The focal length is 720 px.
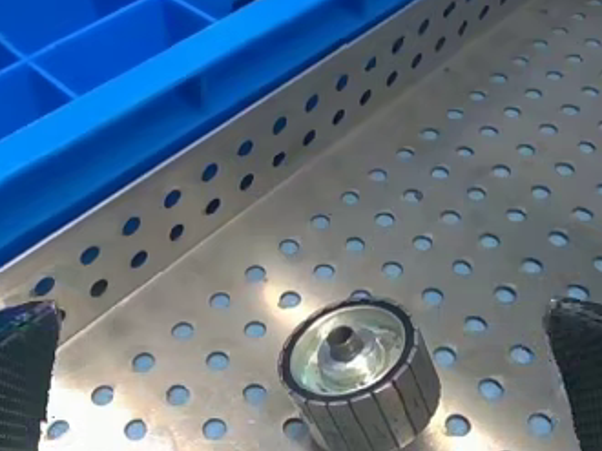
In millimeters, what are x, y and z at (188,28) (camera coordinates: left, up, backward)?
(42, 74, -269)

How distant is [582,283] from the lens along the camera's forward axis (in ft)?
0.785

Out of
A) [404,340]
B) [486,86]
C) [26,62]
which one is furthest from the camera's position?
[486,86]

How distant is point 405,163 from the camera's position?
0.899ft

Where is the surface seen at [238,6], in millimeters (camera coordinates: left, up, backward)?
(26, 89, -293)

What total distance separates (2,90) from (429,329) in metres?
0.161

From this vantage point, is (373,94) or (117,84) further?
(373,94)

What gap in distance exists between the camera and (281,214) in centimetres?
25.5

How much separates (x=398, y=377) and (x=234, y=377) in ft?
0.187

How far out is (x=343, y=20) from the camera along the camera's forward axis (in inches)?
10.08

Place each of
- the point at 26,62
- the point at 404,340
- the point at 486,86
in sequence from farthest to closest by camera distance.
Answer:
1. the point at 486,86
2. the point at 26,62
3. the point at 404,340

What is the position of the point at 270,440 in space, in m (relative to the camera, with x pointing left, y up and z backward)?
(0.008, -0.060, -0.199)

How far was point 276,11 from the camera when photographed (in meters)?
0.232

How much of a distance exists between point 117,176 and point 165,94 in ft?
0.091

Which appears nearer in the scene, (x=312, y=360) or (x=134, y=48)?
(x=312, y=360)

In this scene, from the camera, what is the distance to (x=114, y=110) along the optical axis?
0.647ft

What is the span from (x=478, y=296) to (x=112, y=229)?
11.6cm

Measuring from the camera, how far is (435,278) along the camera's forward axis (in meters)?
0.239

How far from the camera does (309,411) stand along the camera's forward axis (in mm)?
181

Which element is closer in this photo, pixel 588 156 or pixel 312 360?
pixel 312 360

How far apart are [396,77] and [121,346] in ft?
0.497

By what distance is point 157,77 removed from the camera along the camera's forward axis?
0.208 metres

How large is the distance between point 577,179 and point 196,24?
0.149 m
